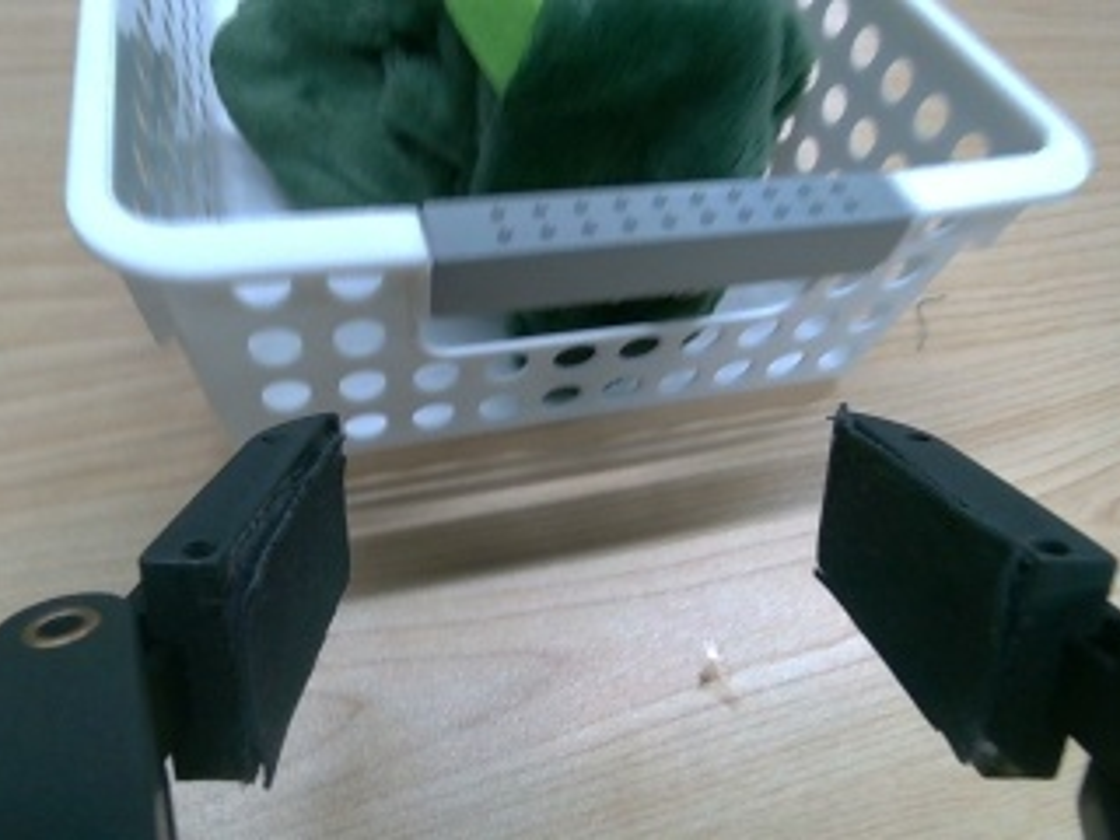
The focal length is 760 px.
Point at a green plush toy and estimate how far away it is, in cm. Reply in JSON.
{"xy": [400, 99], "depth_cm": 16.0}
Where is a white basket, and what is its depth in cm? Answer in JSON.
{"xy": [330, 309], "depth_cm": 12.1}
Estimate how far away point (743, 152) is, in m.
0.13
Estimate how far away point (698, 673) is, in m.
0.15
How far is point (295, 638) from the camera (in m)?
0.08
